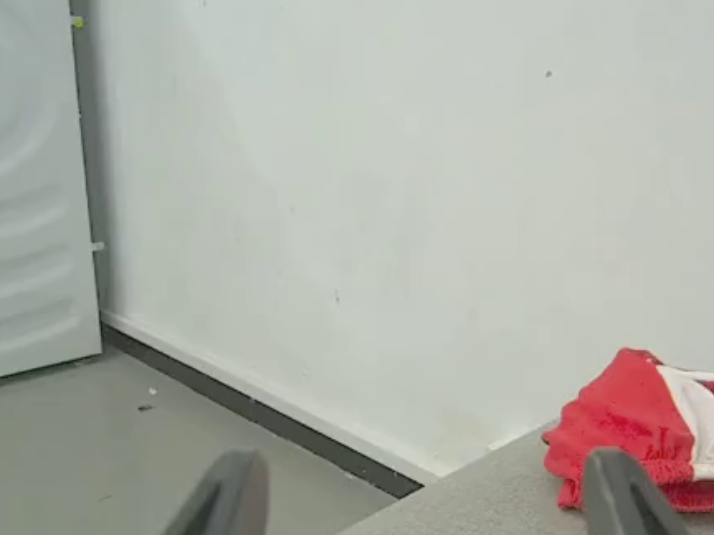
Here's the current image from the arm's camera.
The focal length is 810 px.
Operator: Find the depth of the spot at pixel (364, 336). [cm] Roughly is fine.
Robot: about 114 cm
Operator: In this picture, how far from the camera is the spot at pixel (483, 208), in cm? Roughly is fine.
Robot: about 94 cm
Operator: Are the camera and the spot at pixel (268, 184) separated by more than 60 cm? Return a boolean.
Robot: true
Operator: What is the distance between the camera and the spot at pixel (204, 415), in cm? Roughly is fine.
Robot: about 143 cm
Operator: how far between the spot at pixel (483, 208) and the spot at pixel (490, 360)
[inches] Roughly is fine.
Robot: about 7 in
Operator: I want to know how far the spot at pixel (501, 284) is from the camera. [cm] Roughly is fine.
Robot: about 94 cm
